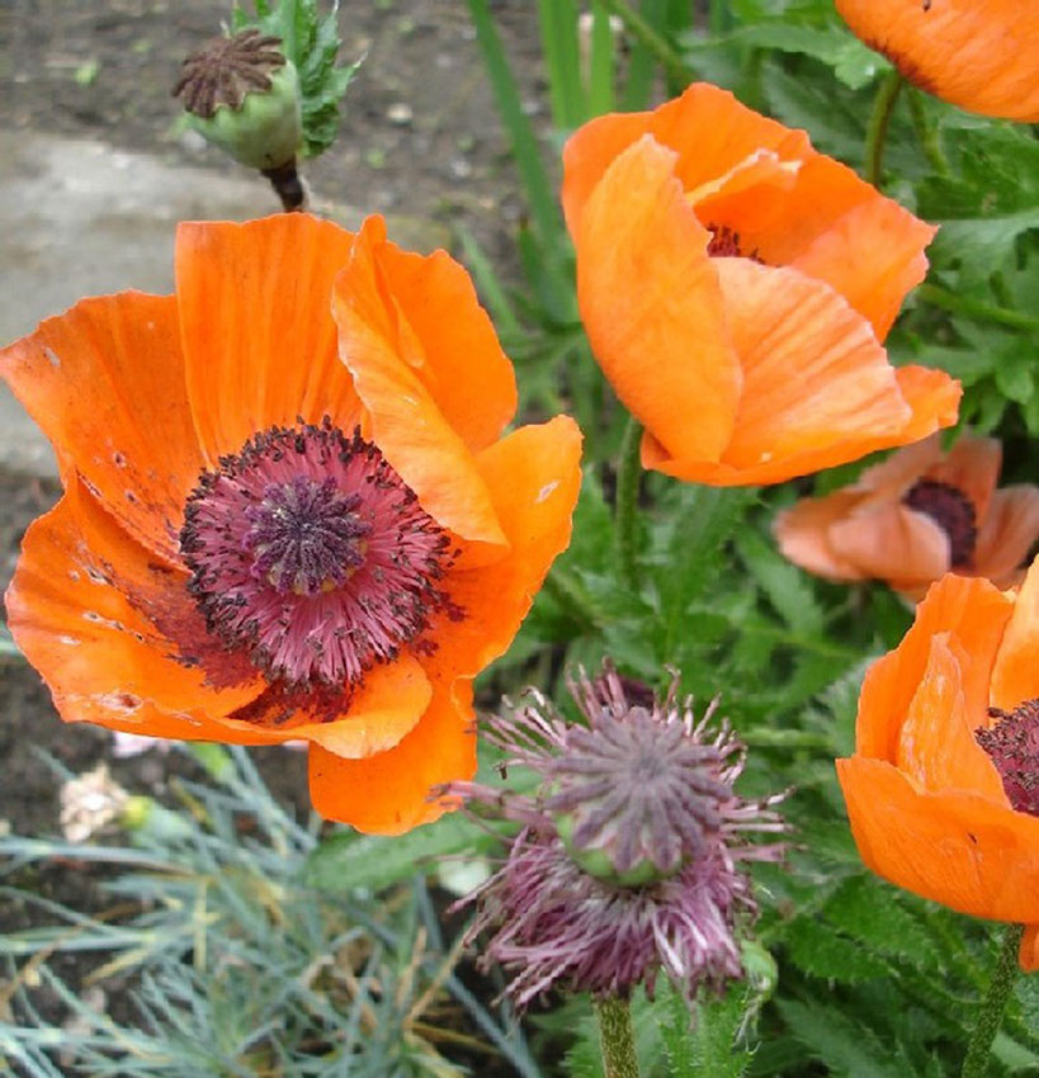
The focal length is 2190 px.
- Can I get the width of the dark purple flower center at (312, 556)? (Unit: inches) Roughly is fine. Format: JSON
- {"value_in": 2}
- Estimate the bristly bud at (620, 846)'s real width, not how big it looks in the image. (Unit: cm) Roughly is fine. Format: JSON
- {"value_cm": 5}
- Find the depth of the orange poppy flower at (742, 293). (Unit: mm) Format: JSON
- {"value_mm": 432}
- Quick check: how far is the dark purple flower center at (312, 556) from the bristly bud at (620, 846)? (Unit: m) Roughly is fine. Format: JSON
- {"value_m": 0.13}
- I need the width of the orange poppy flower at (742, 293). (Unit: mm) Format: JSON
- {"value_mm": 83}
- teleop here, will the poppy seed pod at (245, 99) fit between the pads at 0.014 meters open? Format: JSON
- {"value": false}
